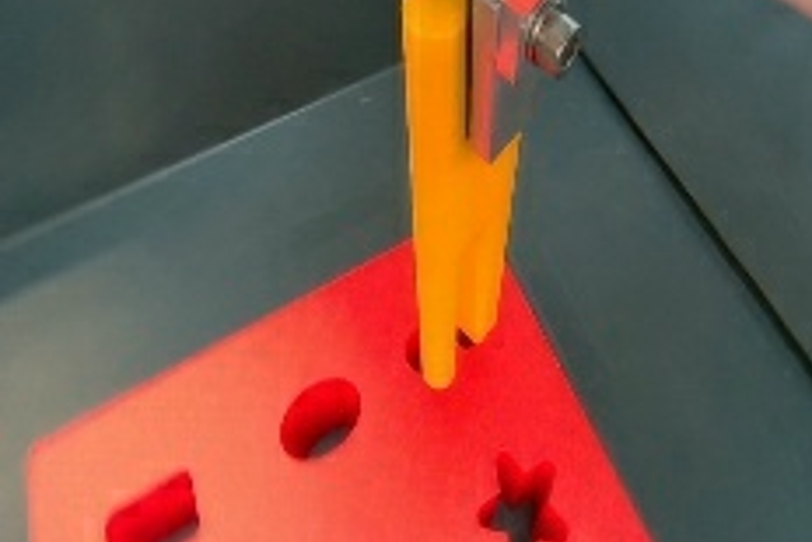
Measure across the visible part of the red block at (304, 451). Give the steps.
Physical size ≈ 25.2 cm
Edge pixels: (36, 451), (603, 451)
Size in pixels = 603 − 36 = 567 px
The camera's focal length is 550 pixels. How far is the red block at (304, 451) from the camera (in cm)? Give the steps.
Depth = focal length × physical size / size in pixels = 550 × 25.2 / 567 = 24.4 cm
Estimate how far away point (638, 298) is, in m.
0.335
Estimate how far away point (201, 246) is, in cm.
34.5
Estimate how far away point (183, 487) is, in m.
0.242
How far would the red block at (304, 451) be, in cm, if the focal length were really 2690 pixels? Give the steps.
Depth = focal length × physical size / size in pixels = 2690 × 25.2 / 567 = 119.6 cm
